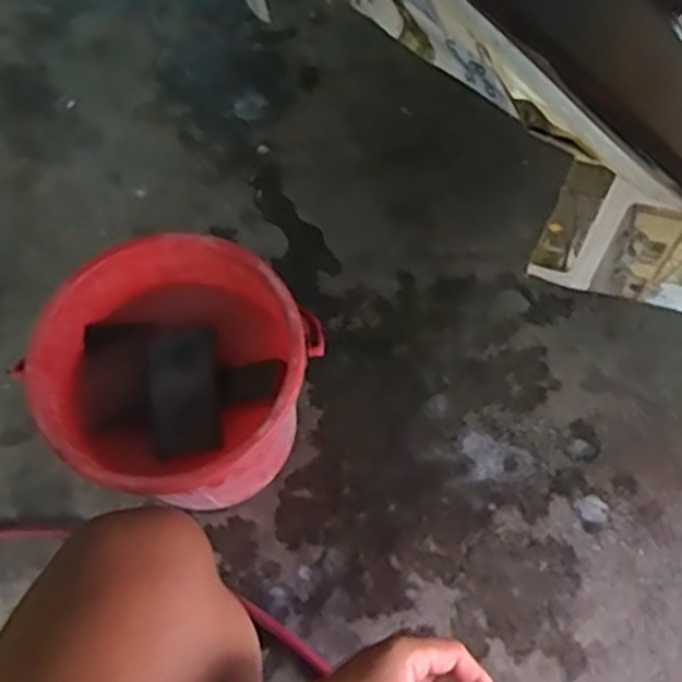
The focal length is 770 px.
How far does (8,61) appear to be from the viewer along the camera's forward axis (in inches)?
46.49

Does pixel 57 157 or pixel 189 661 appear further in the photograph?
pixel 57 157

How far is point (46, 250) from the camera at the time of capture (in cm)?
102.8

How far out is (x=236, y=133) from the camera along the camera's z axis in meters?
1.105

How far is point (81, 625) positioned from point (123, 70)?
875 millimetres

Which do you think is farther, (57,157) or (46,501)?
(57,157)

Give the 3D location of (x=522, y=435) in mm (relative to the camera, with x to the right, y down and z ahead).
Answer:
(208, 109, 888)

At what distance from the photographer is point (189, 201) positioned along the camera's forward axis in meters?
1.058

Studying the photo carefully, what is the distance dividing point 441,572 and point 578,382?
273mm

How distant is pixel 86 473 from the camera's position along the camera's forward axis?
0.665 metres

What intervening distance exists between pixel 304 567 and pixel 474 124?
23.57 inches

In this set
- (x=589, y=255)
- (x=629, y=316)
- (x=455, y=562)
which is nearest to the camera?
(x=589, y=255)

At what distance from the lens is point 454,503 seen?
0.861m

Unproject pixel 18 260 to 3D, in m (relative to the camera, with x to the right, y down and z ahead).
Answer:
(-0.428, -0.107, 1.029)

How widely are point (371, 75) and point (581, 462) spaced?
1.978ft

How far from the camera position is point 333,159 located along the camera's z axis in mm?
1059

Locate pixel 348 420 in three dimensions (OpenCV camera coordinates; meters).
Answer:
(0.009, 0.094, 0.910)

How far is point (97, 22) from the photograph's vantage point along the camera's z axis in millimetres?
1194

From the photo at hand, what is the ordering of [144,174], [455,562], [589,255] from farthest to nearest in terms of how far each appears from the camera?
[144,174]
[455,562]
[589,255]

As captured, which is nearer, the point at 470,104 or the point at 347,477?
the point at 347,477

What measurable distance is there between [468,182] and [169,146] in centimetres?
42.3

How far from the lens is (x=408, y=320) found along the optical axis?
953mm

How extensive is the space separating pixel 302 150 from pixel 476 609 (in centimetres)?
63.6
